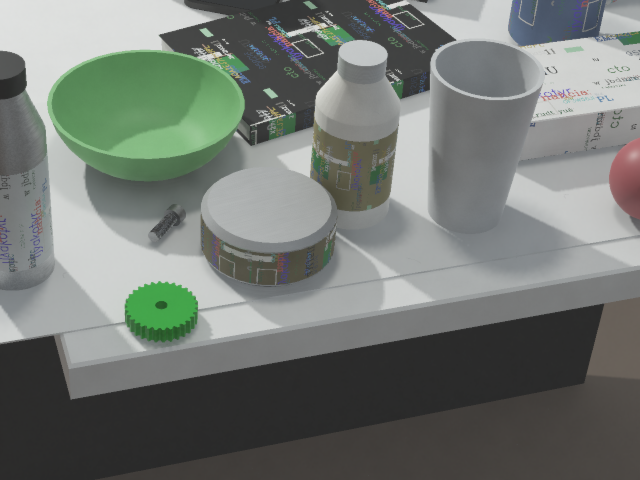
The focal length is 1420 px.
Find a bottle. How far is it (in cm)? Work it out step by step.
Pixel: (357, 135)
Endpoints: (344, 228), (365, 40)
Span in pixels = √((365 − 344)² + (228 − 40)²) = 189 px
Actual span ≈ 12.4 cm
Depth = focal length × actual span ÷ span in pixels = 1420 × 12.4 ÷ 189 = 93.2 cm
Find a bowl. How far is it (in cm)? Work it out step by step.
Pixel: (145, 113)
Endpoints: (49, 115), (241, 115)
Span in pixels = 241 − 49 = 192 px
Actual span ≈ 12.6 cm
Depth = focal length × actual span ÷ span in pixels = 1420 × 12.6 ÷ 192 = 93.2 cm
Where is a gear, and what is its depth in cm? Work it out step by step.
Pixel: (161, 311)
Endpoints: (125, 312), (197, 312)
Span in pixels = 197 − 125 = 72 px
Actual span ≈ 4.2 cm
Depth = focal length × actual span ÷ span in pixels = 1420 × 4.2 ÷ 72 = 82.8 cm
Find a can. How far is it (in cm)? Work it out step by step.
Pixel: (268, 226)
Endpoints: (201, 224), (335, 229)
Span in pixels = √((335 − 201)² + (229 − 224)²) = 134 px
Actual span ≈ 8.2 cm
Depth = focal length × actual span ÷ span in pixels = 1420 × 8.2 ÷ 134 = 86.9 cm
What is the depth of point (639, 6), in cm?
118.1
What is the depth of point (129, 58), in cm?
99.4
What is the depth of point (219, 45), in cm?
105.7
